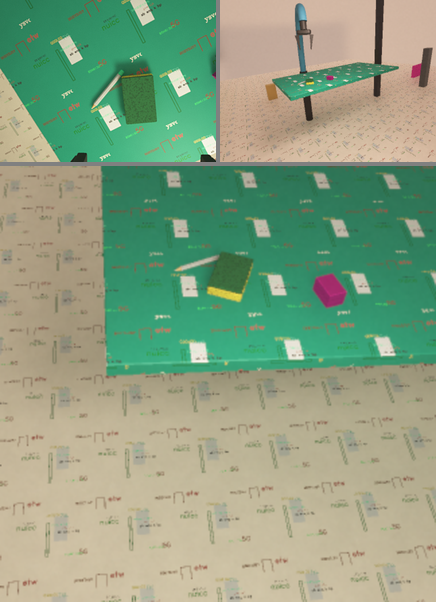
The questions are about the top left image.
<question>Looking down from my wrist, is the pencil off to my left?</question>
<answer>Yep</answer>
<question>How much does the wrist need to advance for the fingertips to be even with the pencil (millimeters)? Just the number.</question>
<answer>264</answer>
